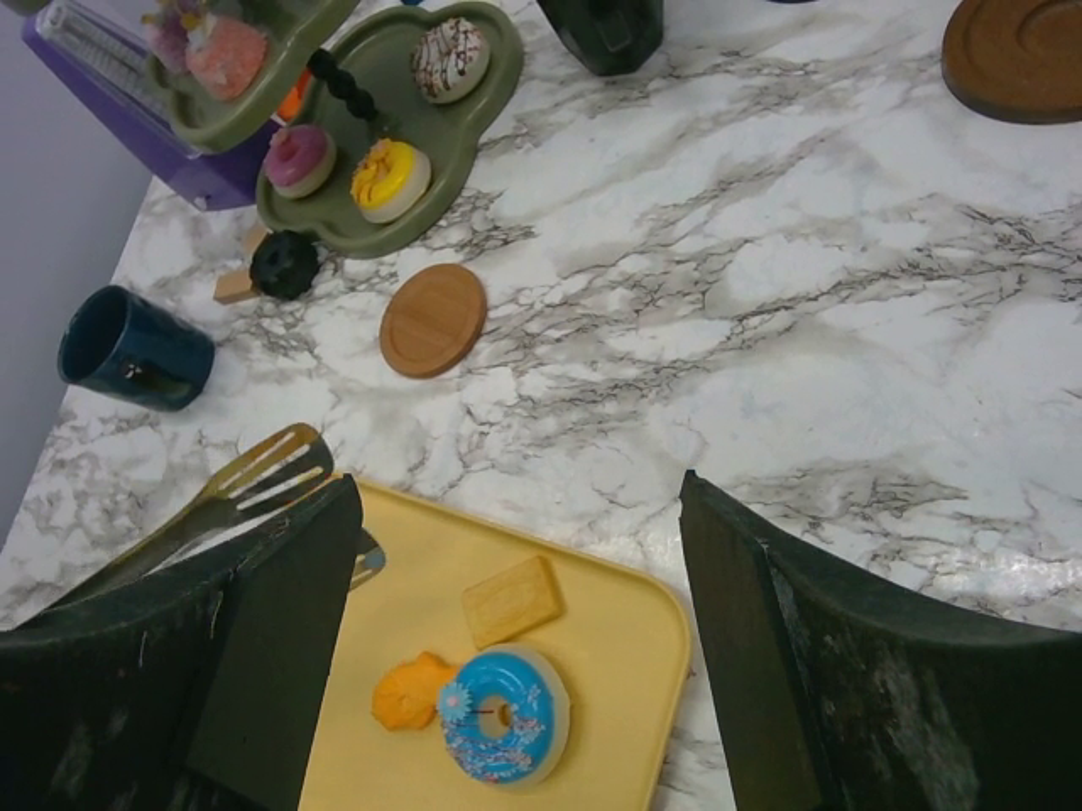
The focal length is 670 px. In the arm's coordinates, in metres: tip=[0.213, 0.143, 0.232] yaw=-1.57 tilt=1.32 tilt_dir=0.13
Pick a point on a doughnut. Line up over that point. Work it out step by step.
Doughnut: at (504, 708)
Spot straight below the gripper: (733, 609)
Offset right in the picture ≈ -0.115 m
Offset up in the picture ≈ -0.044 m
Picture right, in the arm's axes = (cos(yaw), sin(yaw)) = (cos(-1.57), sin(-1.57)) = (0.001, -1.000)
Picture up, in the arm's axes = (-sin(yaw), cos(yaw)) = (1.000, 0.001)
Move = offset right × picture right + offset up × picture up = -0.115 × (0.001, -1.000) + (-0.044) × (1.000, 0.001) = (-0.044, 0.115) m
New position = tip + move = (0.213, 0.143) + (-0.044, 0.115) = (0.169, 0.258) m
Length of the move = √((-0.044)² + 0.115²) = 0.123 m
Already lined up (within 0.02 m)? 0.123 ≥ 0.02, so no
